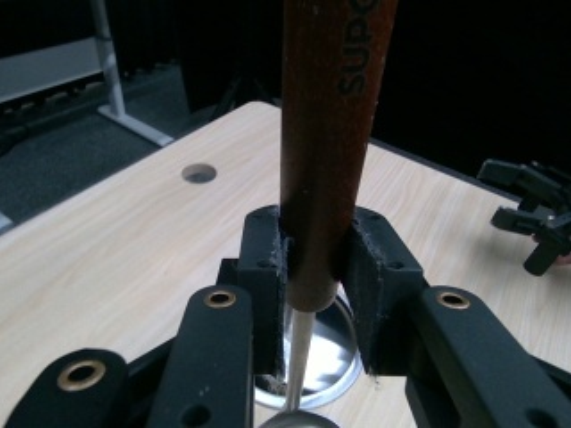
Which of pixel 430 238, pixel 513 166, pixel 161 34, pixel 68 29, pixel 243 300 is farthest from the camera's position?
pixel 161 34

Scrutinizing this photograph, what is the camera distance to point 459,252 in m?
0.486

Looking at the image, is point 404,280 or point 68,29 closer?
point 404,280

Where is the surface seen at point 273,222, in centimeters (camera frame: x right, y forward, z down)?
(-0.3, 9.7, 0.2)

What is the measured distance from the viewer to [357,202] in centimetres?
54.3

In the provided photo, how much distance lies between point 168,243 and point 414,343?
0.411 meters

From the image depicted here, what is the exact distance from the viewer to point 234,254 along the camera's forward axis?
44.9 centimetres

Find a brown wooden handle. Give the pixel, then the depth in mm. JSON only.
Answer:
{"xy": [334, 134], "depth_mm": 76}

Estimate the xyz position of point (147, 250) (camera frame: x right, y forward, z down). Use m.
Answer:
(-0.159, 0.441, 0.042)

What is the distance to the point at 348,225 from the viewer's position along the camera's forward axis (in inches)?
3.76

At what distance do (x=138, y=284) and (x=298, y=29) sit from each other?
388mm

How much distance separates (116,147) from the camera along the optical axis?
1835 millimetres

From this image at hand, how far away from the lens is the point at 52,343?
0.346m

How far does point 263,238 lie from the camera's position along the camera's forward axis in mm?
88

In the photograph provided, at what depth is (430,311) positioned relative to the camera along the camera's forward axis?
6.7 centimetres

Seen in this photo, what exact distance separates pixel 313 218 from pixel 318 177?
1.2 cm

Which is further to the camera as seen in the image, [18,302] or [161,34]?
[161,34]

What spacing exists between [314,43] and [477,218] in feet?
1.781
